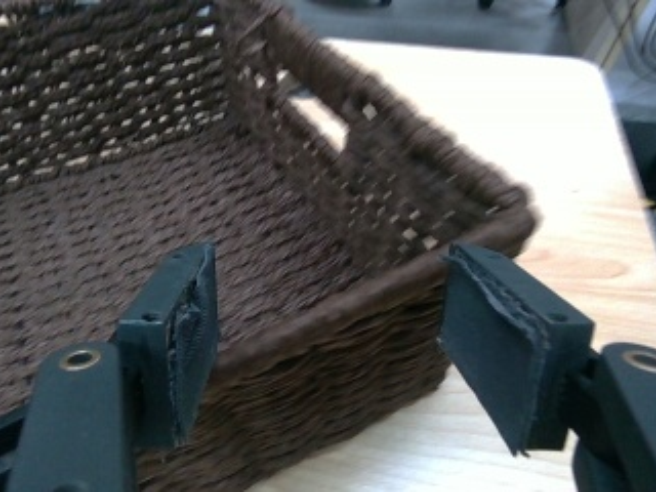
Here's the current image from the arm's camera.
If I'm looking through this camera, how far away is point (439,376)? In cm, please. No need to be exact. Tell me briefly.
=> About 22cm from the camera.
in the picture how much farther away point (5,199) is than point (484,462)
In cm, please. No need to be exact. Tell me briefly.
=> About 8cm.
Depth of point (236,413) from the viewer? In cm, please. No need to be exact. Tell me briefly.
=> 15cm from the camera.
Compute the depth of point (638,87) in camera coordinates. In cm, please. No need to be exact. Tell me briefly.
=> Estimated at 143cm.
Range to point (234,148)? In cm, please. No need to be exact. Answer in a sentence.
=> It's roughly 32cm from the lens.
